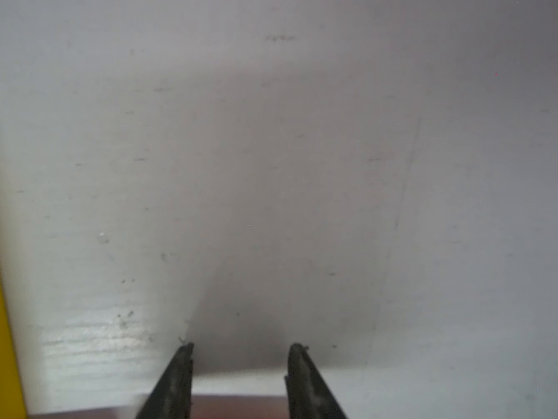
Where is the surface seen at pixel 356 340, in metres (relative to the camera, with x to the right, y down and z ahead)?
(0.026, 0.043, 0.106)

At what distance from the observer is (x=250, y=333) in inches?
3.80

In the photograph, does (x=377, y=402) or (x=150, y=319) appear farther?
(x=377, y=402)

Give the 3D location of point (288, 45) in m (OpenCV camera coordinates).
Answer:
(0.002, -0.043, 0.079)

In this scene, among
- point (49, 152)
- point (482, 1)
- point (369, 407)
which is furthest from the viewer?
point (369, 407)

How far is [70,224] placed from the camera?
0.075m

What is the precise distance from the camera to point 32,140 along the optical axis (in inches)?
2.64

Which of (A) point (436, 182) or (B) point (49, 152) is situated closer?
(B) point (49, 152)

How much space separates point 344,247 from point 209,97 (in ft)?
0.202

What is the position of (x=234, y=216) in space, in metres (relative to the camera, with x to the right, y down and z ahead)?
(-0.014, 0.002, 0.087)

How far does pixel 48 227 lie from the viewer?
7.3 centimetres

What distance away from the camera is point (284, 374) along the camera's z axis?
0.103 m

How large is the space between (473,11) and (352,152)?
0.050m

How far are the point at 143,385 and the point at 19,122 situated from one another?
0.285ft

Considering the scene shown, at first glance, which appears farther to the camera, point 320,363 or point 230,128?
point 320,363

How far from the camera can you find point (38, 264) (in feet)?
0.246

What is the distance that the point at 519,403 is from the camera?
0.127 m

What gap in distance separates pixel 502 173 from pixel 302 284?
73 mm

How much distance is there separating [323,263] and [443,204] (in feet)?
0.141

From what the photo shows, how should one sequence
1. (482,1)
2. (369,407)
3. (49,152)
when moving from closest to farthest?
(49,152), (482,1), (369,407)

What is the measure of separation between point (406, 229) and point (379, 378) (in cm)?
5.3

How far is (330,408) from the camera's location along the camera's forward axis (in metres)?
0.074

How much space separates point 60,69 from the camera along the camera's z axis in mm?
65
